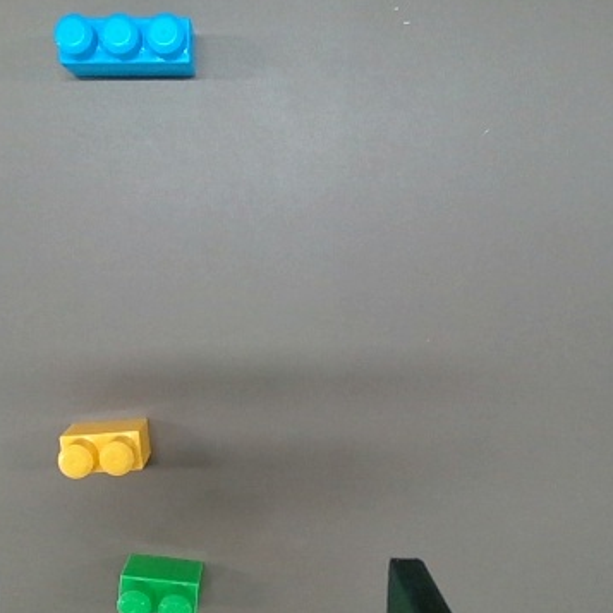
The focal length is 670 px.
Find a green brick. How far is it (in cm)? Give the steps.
Location: (157, 584)
Edge pixels: (119, 586), (197, 594)
Size in pixels = sqrt((197 - 119)^2 + (594 - 586)^2) = 78 px
Actual size ≈ 6.2 cm
Distance from the camera = focal length * actual size / size in pixels = 670 * 6.2 / 78 = 53.3 cm
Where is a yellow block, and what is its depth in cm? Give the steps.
Location: (115, 447)
Edge pixels: (61, 452), (150, 444)
Size in pixels = sqrt((150 - 61)^2 + (452 - 444)^2) = 89 px
Actual size ≈ 6.8 cm
Distance from the camera = focal length * actual size / size in pixels = 670 * 6.8 / 89 = 51.2 cm
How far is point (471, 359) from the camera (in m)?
0.532
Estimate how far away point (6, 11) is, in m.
0.503
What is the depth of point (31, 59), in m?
0.508
